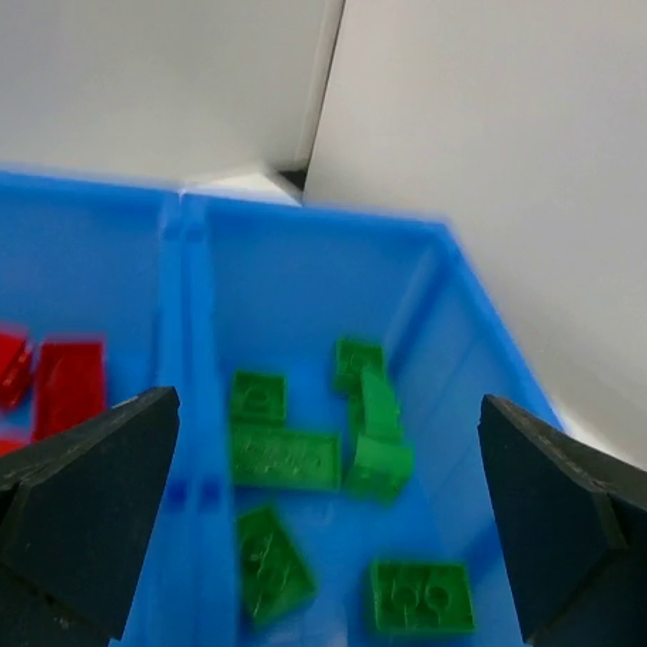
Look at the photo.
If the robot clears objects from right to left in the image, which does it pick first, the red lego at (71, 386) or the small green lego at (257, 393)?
the small green lego
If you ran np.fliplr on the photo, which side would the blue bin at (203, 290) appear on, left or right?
right
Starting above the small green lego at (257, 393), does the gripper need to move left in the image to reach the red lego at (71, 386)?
yes
